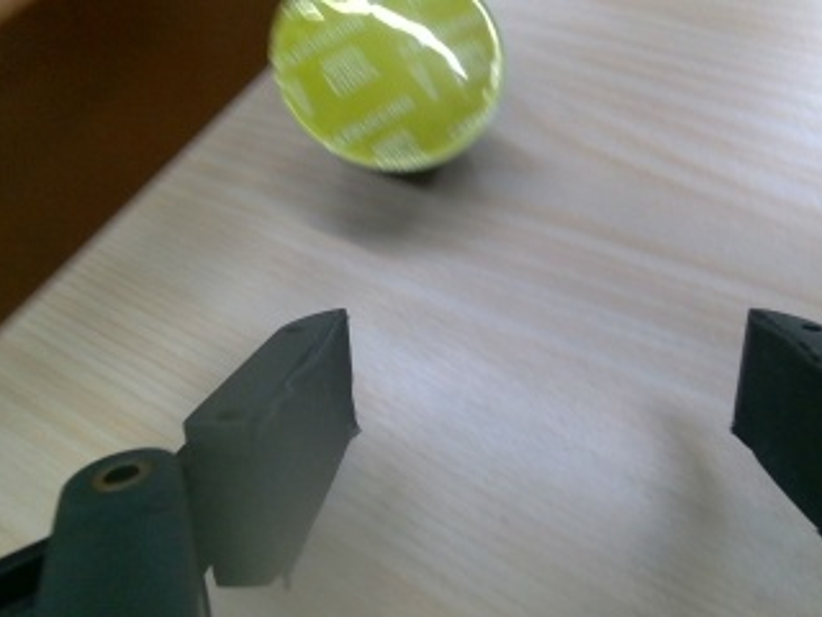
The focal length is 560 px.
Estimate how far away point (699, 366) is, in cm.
13.0
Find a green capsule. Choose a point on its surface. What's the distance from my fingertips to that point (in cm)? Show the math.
Where the fingertips would meet: at (541, 340), depth ≈ 11.2 cm
Green capsule: at (386, 80), depth ≈ 12.8 cm
Ahead = object depth - fingertip depth = 12.8 - 11.2 = 1.6 cm
Right of the fingertips ≈ -3.4 cm
Down from the fingertips ≈ -5.9 cm
Distance = sqrt(ahead^2 + right^2 + down^2) = sqrt(1.6^2 + (-3.4)^2 + (-5.9)^2) = 7.0 cm
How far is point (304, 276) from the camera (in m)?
0.145
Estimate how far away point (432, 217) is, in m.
0.152
